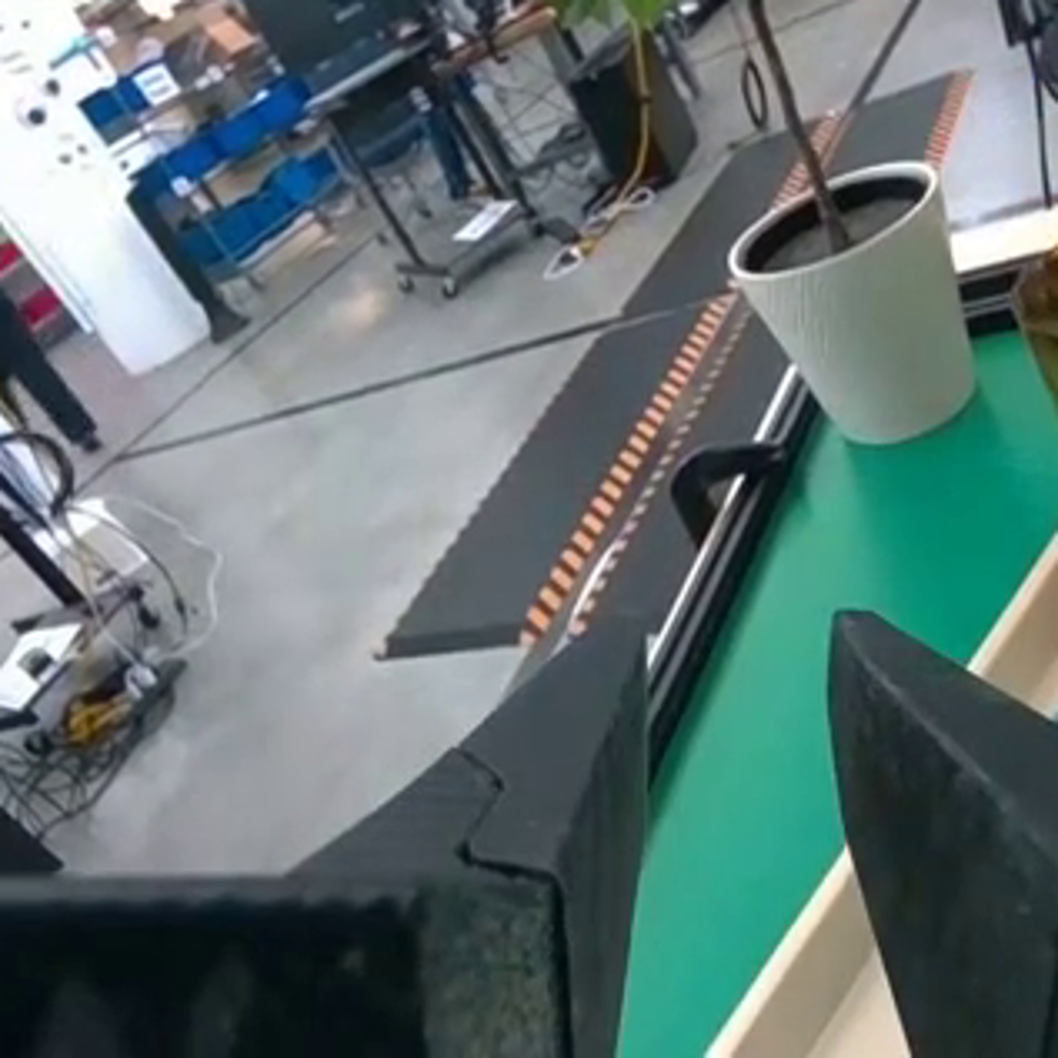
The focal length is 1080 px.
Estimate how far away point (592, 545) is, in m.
2.748
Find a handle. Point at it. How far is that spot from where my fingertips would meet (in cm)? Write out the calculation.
Where the fingertips would meet: at (739, 656), depth ≈ 11.0 cm
Handle: at (722, 462), depth ≈ 74.3 cm
Forward = object depth − fingertip depth = 74.3 − 11.0 = 63.3 cm
Right of the fingertips ≈ 4.7 cm
Down from the fingertips ≈ -2.3 cm
Distance = √(forward² + right² + down²) = √(63.3² + 4.7² + (-2.3)²) = 63.5 cm
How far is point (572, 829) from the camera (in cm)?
6.3
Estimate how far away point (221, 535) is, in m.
4.065
